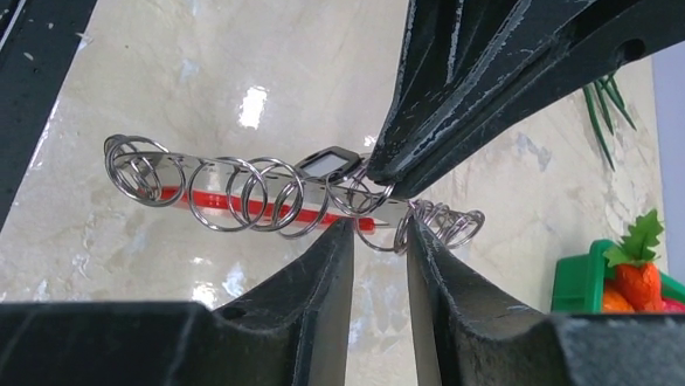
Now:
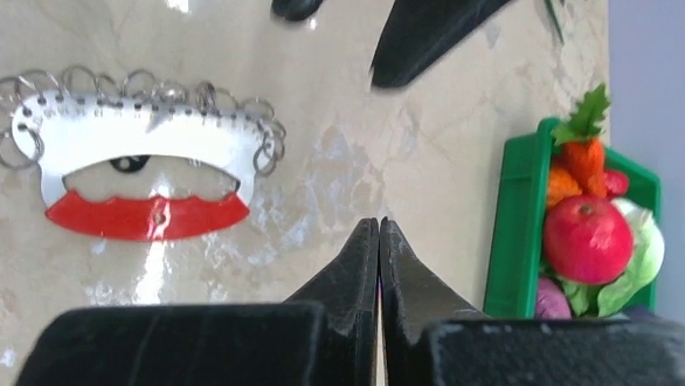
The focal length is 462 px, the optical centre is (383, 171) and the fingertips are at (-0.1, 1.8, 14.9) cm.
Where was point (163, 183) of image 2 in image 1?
[236, 272]
